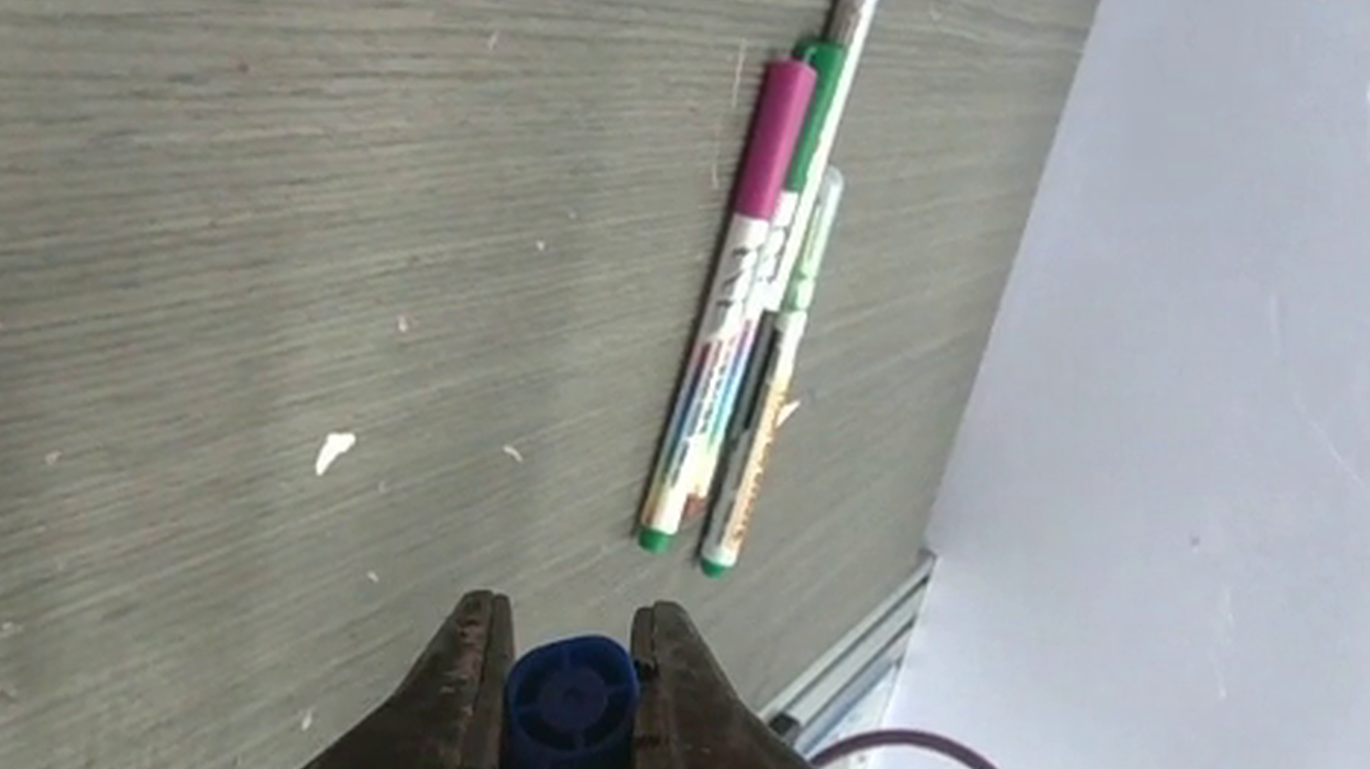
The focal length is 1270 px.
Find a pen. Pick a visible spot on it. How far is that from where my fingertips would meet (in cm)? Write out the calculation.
Where the fingertips would meet: pixel (559, 609), depth: about 14.9 cm
Pen: pixel (784, 104), depth: about 33.2 cm
Forward = object depth - fingertip depth = 33.2 - 14.9 = 18.3 cm
Right of the fingertips: about 5.6 cm
Down from the fingertips: about -11.0 cm
Straight-line distance = sqrt(forward^2 + right^2 + down^2) = sqrt(18.3^2 + 5.6^2 + (-11.0)^2) = 22.1 cm
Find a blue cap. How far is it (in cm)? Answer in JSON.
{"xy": [576, 685], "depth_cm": 10.6}
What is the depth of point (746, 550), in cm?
46.5
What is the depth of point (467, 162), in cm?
24.1
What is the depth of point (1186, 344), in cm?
63.9
